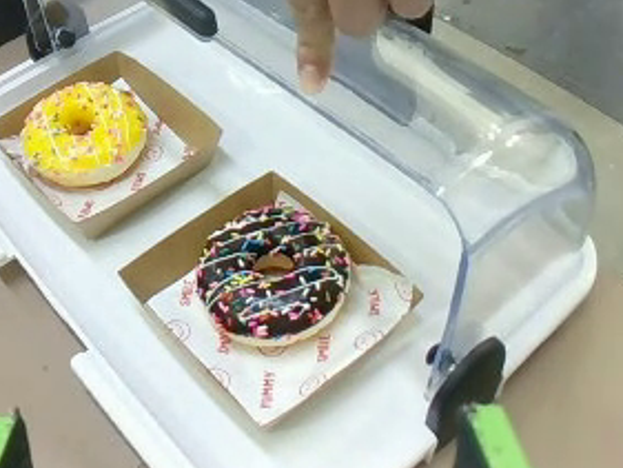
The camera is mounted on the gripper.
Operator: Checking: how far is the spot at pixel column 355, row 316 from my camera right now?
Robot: 46.2 cm.
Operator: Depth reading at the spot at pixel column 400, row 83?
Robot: 38.1 cm.
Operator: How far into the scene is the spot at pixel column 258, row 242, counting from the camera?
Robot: 47.9 cm.
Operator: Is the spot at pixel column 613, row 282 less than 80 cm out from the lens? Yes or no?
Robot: Yes.
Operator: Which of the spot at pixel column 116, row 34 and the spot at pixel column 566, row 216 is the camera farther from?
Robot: The spot at pixel column 116, row 34.
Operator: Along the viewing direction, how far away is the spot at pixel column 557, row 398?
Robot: 44.2 cm.
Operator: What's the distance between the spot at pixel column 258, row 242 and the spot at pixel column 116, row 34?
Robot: 26.3 cm.
